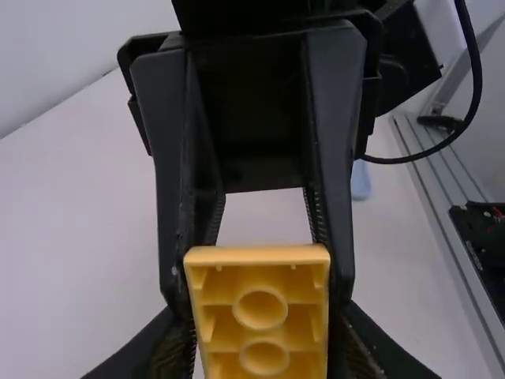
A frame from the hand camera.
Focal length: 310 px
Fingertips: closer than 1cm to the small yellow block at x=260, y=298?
Nope
